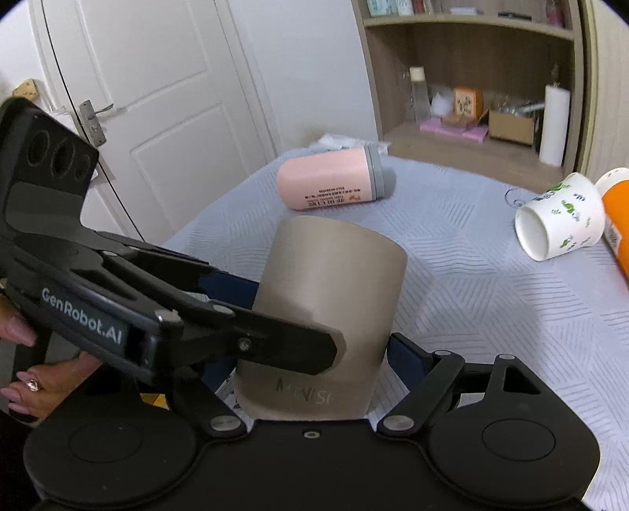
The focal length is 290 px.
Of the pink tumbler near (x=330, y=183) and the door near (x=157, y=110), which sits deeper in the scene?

The door

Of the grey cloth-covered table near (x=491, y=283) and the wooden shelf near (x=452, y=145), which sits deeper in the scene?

The wooden shelf

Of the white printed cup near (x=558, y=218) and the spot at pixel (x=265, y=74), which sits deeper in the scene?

The spot at pixel (x=265, y=74)

